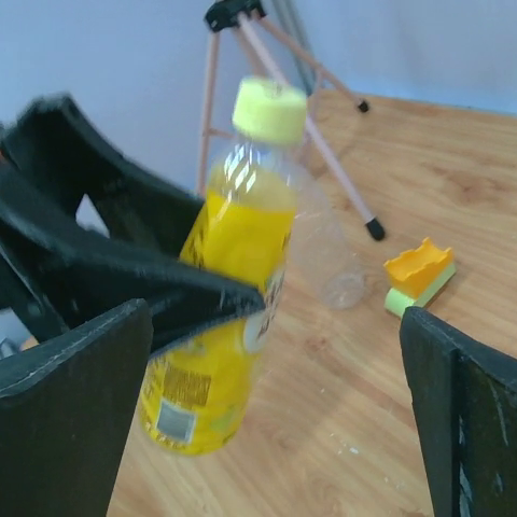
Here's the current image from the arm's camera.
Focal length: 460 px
In the photo, the orange-and-green block at (422, 268) appears, relative to the yellow cap at (269, 107), more to the right.
Carrying the slim yellow plastic bottle at (197, 387) to the orange-and-green block at (422, 268) means a horizontal move to the right in the frame.
the depth move for the orange-and-green block at (422, 268) to reach the slim yellow plastic bottle at (197, 387), relative to the camera, is closer
toward the orange-and-green block at (422, 268), the camera-relative depth direction for the yellow cap at (269, 107): farther
Sliding the orange-and-green block at (422, 268) over to the yellow cap at (269, 107) would move it in the image in this vertical direction: up.
Along the image's vertical axis, the orange-and-green block at (422, 268) is displaced from the slim yellow plastic bottle at (197, 387) in this direction: up.
